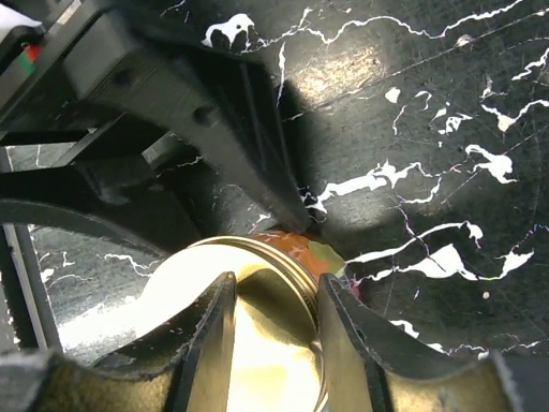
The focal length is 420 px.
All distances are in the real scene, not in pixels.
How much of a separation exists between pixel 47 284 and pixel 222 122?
0.698 feet

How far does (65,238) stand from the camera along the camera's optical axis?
28.0cm

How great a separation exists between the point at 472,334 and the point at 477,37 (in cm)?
13.0

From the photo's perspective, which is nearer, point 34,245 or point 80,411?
point 80,411

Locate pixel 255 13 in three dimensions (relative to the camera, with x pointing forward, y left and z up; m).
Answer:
(0.221, 0.010, 0.099)

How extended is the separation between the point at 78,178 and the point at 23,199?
0.033 meters

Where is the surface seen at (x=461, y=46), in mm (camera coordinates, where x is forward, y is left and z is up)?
(183, -81, 69)

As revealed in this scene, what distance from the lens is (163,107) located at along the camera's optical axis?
0.452 ft

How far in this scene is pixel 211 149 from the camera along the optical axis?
0.518 feet

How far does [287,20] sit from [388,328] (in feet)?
0.565

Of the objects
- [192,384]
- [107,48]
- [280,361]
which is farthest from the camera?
[280,361]

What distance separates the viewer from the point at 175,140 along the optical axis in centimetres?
24.3

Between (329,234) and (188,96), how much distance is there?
4.05 inches

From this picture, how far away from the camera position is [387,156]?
0.196m

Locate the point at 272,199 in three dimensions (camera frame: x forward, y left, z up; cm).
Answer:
(17.9, 0.1, 0.3)

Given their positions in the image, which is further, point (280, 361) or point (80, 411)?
point (280, 361)

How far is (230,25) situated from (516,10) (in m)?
0.135

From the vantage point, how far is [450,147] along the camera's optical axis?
185mm

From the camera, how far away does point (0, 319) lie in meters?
0.307

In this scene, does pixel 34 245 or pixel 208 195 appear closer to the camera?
pixel 208 195

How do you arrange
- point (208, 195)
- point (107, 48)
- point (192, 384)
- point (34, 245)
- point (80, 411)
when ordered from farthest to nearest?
1. point (34, 245)
2. point (208, 195)
3. point (107, 48)
4. point (192, 384)
5. point (80, 411)

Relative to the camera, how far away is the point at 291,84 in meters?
0.215

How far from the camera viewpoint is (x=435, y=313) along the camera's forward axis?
0.620 feet
